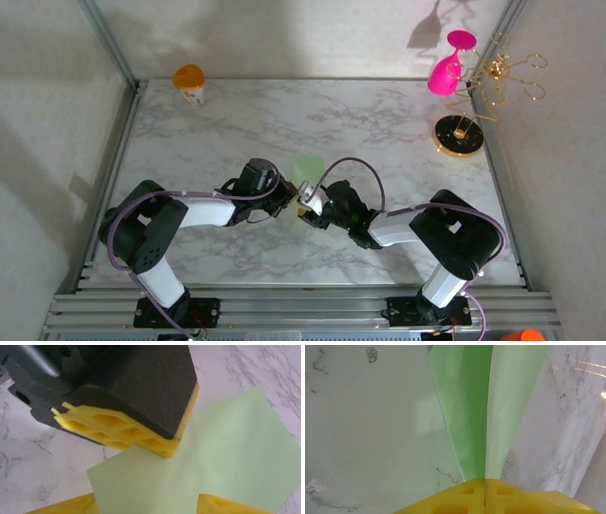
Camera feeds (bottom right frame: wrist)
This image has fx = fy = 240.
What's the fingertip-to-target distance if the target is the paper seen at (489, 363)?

approx. 63 mm

